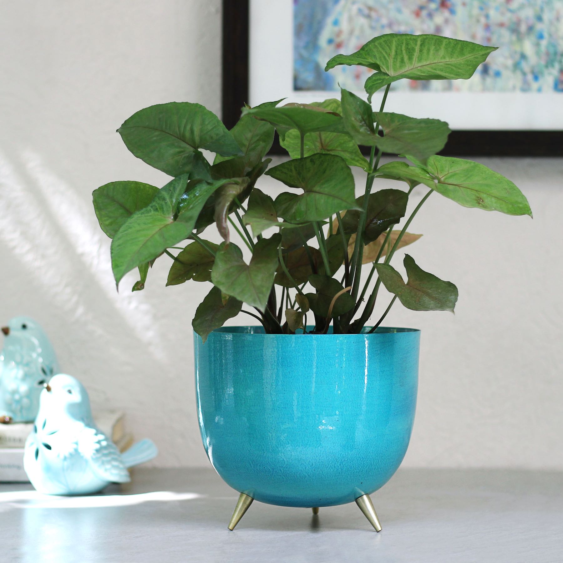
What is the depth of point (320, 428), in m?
1.640
